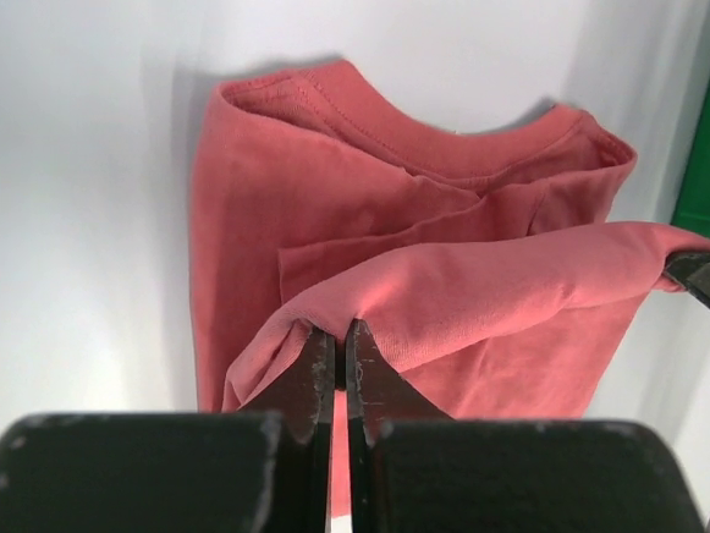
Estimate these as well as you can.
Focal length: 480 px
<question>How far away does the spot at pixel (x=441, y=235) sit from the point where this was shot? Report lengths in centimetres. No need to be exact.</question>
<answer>25 cm</answer>
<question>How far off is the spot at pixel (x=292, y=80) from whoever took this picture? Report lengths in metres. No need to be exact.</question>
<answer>0.20 m</answer>
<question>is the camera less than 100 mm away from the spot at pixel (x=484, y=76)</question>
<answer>no</answer>
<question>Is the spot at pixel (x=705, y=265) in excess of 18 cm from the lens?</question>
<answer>yes</answer>
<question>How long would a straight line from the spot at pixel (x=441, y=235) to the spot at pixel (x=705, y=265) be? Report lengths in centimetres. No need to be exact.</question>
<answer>14 cm</answer>
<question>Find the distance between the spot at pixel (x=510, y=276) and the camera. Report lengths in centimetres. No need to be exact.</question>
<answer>20 cm</answer>
